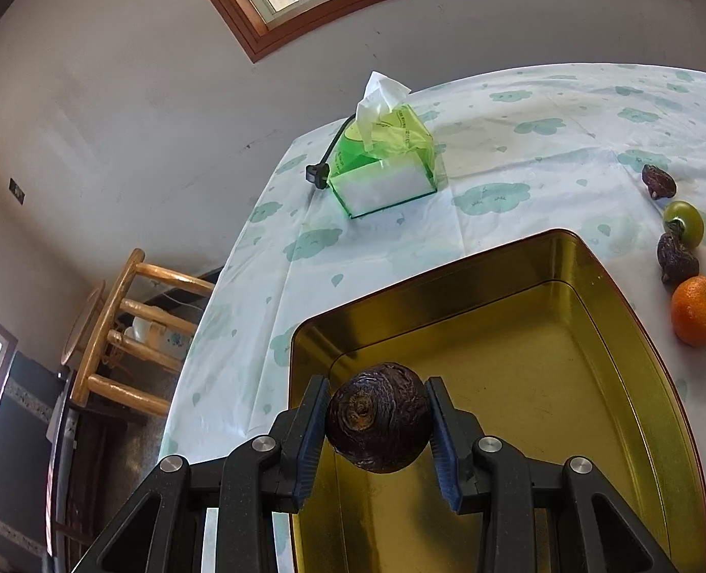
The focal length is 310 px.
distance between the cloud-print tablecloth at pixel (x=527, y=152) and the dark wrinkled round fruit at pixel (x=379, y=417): 305 mm
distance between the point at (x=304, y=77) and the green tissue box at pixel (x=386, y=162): 751 mm
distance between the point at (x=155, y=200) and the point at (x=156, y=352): 935 mm
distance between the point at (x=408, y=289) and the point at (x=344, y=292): 94 mm
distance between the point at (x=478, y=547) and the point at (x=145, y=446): 1732 mm
